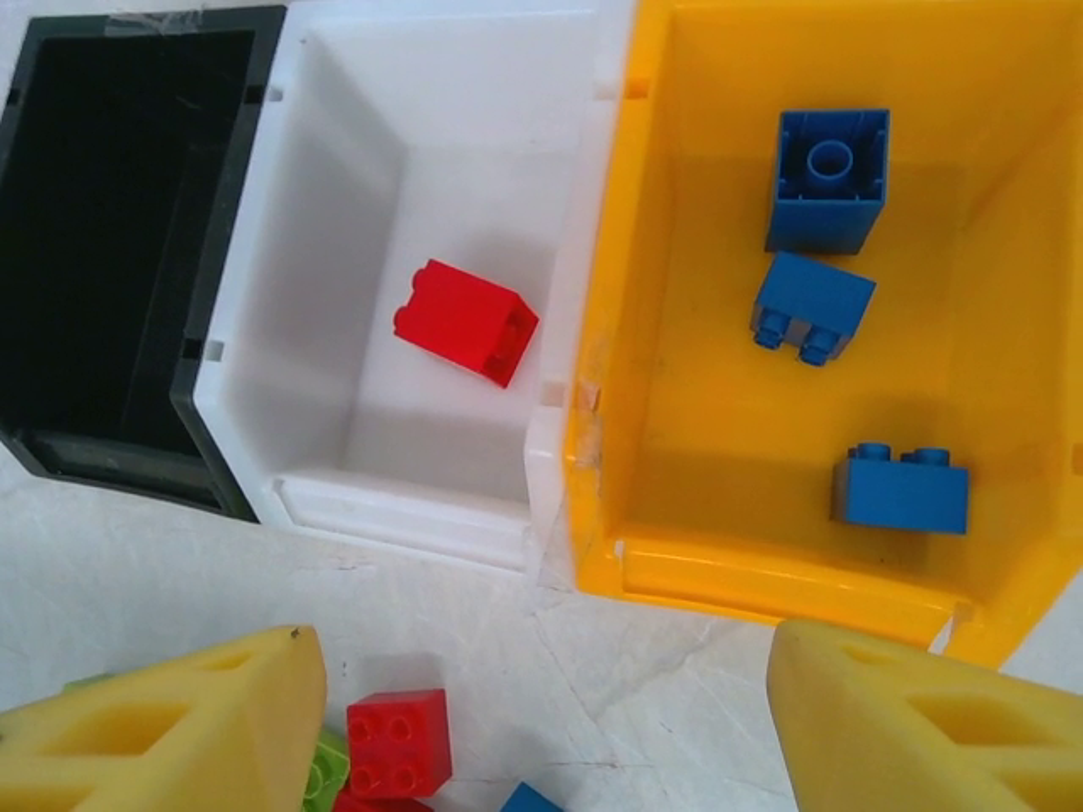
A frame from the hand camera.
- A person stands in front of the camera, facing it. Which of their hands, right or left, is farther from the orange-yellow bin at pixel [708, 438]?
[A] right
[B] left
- [A] right
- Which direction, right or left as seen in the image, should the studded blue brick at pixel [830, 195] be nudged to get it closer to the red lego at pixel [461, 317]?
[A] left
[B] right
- [A] left
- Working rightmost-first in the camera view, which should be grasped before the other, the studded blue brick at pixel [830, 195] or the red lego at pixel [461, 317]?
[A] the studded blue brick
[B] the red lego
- [A] the studded blue brick
